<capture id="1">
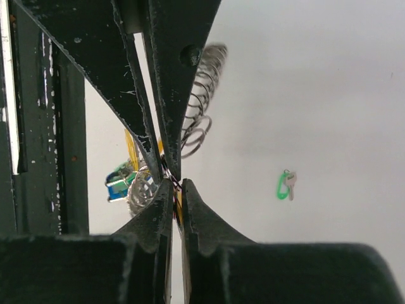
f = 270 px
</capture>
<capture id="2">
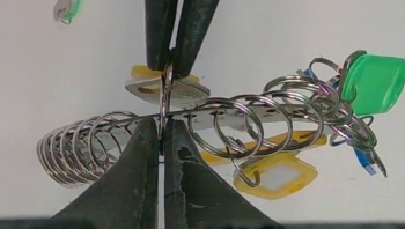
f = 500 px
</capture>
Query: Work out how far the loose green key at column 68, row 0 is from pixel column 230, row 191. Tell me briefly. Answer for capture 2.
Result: Estimated: 462 millimetres.
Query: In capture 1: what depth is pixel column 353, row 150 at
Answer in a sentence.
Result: It's roughly 523 millimetres from the lens.
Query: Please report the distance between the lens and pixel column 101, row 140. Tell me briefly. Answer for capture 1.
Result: Close to 388 millimetres.
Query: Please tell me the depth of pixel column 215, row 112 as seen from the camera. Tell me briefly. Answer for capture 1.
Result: 429 millimetres or so.
